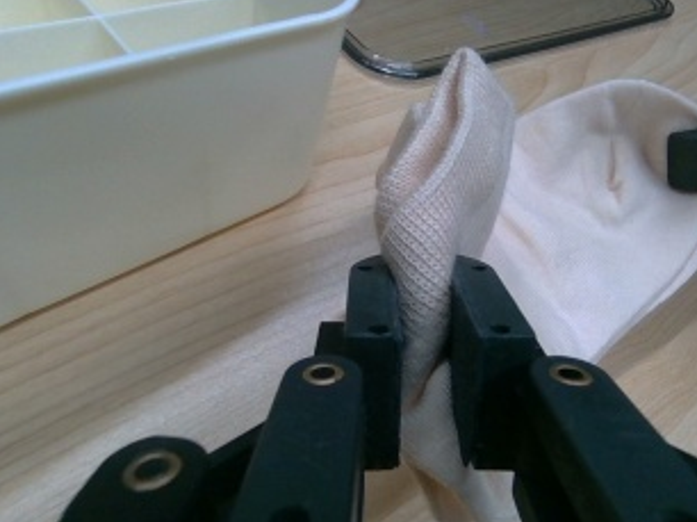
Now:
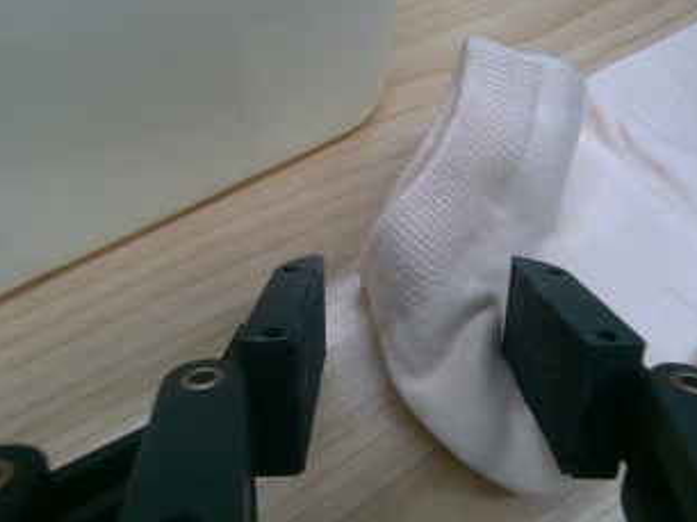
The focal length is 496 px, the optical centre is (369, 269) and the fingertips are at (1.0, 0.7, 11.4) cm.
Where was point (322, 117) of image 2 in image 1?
[264, 191]
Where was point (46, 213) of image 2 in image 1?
[45, 263]
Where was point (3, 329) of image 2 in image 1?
out of view
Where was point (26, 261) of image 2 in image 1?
[19, 301]
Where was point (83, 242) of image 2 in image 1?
[66, 287]
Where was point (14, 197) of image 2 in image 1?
[25, 251]
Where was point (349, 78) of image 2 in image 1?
[287, 164]
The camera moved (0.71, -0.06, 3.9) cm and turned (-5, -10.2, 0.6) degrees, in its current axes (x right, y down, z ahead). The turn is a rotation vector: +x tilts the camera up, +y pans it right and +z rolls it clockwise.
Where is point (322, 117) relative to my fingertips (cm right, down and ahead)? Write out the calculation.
Same point in image 1: (264, 191)
Lens distortion: small
Corrected for the turn = (264, 191) rotated by (5, 10.2, -0.6) degrees = (352, 149)
Disparity in y = 149 - 117 = 32 px
Pixels from centre = 149 - 269 = -120 px
Depth = (focal length · move down - pixels from centre · move ahead) / disparity = (496 · (-0.06) - (-120) · 3.9) / 32 = (-29.76 - (-468)) / 32 = 438.24 / 32 = 13.7 cm
Right of the camera = (x - centre x) · depth / focal length = (322 - 369) · 13.7 / 496 = -1.3 cm
Down from the camera = (y - centre y) · depth / focal length = (117 - 269) · 13.7 / 496 = -4.2 cm
From the fingertips = (right, down, depth) - fingertips = (-1.3, -4.2, 13.7) - (1.0, 0.7, 11.4) = (-2.3, -4.9, 2.3) cm
Between the fingers? no
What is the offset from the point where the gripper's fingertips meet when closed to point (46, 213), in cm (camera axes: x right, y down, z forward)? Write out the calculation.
Same point in image 1: (45, 263)
Lens distortion: small
Corrected for the turn = (45, 263) rotated by (5, 10.2, -0.6) degrees = (158, 225)
Disparity in x = 158 - 46 = 112 px
Pixels from centre = 158 - 369 = -211 px
Depth = (focal length · move right - pixels from centre · move ahead) / disparity = (496 · 0.71 - (-211) · 3.9) / 112 = (352.16 - (-822.9)) / 112 = 1175.06 / 112 = 10.5 cm
Right of the camera = (x - centre x) · depth / focal length = (46 - 369) · 10.5 / 496 = -6.8 cm
Down from the camera = (y - centre y) · depth / focal length = (213 - 269) · 10.5 / 496 = -1.2 cm
From the fingertips = (right, down, depth) - fingertips = (-6.8, -1.2, 10.5) - (1.0, 0.7, 11.4) = (-7.8, -1.9, -0.9) cm
Between the fingers? no
